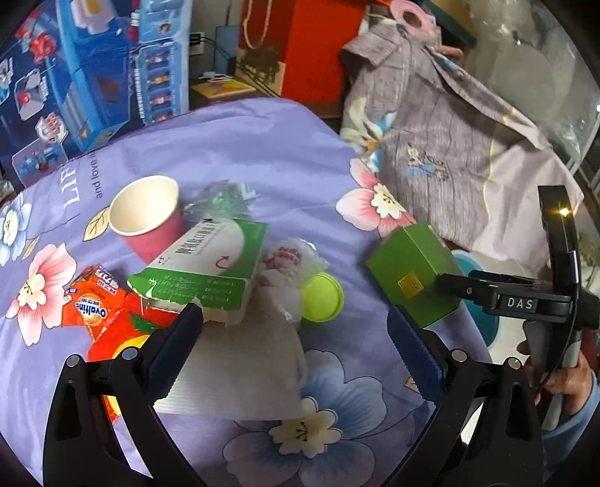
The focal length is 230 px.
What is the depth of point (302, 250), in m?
0.23
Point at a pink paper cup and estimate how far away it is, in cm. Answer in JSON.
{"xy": [144, 214], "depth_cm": 19.9}
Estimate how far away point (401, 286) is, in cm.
21.6
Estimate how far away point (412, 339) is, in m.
0.08
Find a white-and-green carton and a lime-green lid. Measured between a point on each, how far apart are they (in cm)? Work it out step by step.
White-and-green carton: pixel (209, 266), depth: about 16.5 cm
Lime-green lid: pixel (323, 293), depth: about 24.2 cm
Gap across the image: about 10.3 cm
Depth gap = 24.2 - 16.5 = 7.7 cm
Straight-line distance = sqrt(gap across the image^2 + depth gap^2) = sqrt(10.3^2 + 7.7^2) = 12.9 cm
